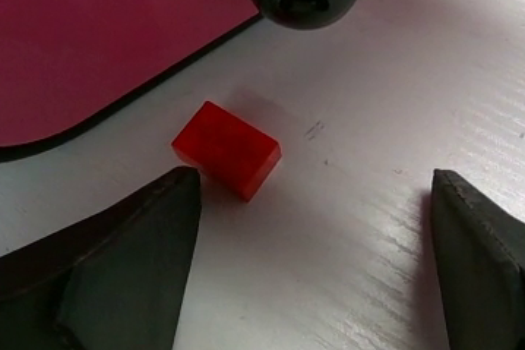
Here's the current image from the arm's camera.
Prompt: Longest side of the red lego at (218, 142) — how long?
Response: 2.6 centimetres

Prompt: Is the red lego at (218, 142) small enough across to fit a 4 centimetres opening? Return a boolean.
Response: True

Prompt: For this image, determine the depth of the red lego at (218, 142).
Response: 15.0 centimetres

